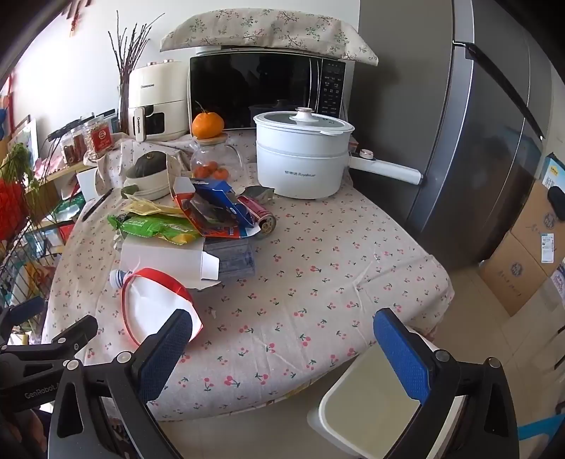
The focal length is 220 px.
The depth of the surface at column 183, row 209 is 27.8 cm.
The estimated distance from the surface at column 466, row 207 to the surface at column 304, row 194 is 53.0 cm.
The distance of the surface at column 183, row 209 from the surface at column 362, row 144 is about 75.9 cm.
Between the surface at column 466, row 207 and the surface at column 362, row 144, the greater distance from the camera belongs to the surface at column 362, row 144.
